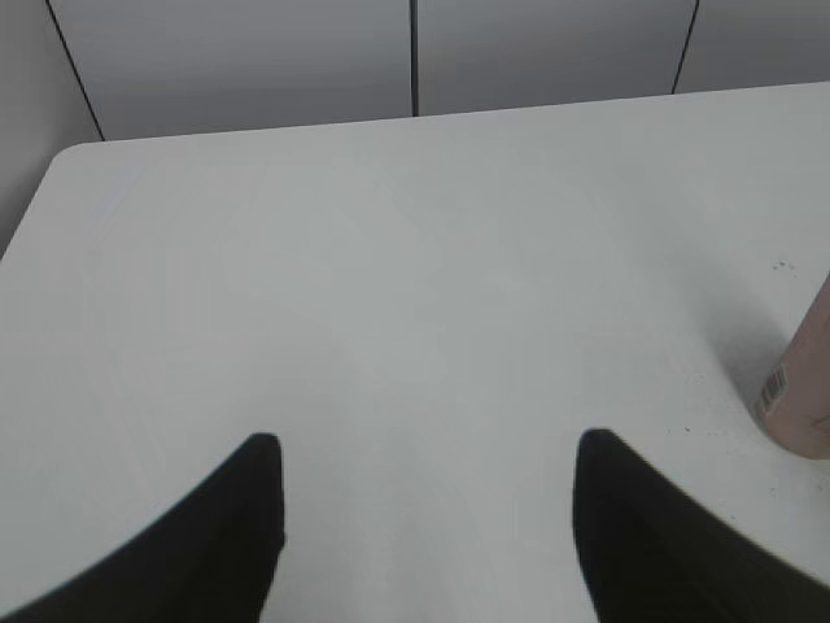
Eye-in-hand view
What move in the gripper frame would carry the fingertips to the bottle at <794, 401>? right: 199 mm, down: 104 mm, forward: 203 mm
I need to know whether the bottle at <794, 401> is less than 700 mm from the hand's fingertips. yes
